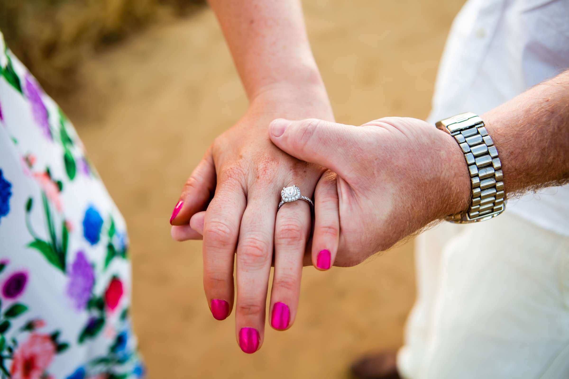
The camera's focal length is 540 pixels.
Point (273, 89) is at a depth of 39 centimeters.
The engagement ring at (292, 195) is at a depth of 34 centimeters.
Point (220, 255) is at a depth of 33 centimeters.
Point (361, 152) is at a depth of 33 centimeters.
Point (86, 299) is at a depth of 38 centimeters.
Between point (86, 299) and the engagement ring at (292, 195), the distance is 16 centimeters.
